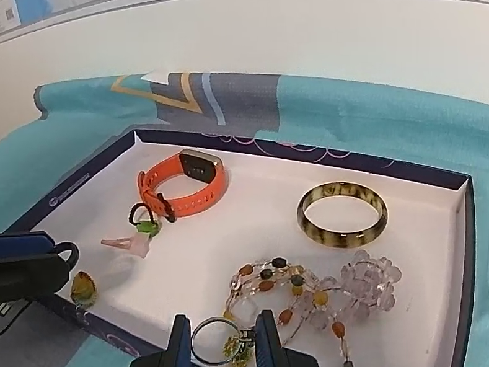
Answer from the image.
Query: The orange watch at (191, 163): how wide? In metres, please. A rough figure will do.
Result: 0.07 metres
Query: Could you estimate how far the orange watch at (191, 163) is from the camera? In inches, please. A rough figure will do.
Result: 12 inches
